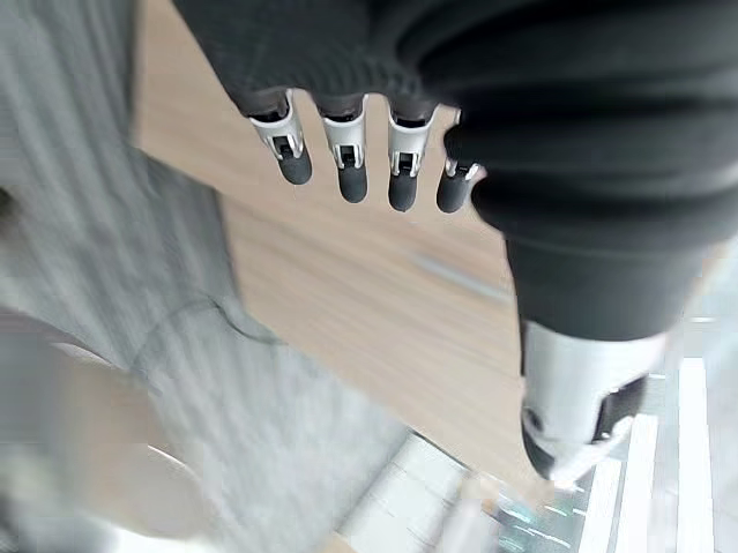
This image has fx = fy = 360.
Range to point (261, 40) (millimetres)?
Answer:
Approx. 88 mm.
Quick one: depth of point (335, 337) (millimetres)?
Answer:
Approx. 745 mm.
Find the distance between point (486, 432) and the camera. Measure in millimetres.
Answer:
Approx. 569 mm.
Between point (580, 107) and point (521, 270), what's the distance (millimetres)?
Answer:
Approx. 46 mm.
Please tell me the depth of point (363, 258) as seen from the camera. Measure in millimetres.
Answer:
Approx. 577 mm.
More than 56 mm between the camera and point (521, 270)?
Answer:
Yes.
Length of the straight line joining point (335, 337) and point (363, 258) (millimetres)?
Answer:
Approx. 238 mm.
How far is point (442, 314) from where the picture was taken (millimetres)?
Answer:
Approx. 519 mm.
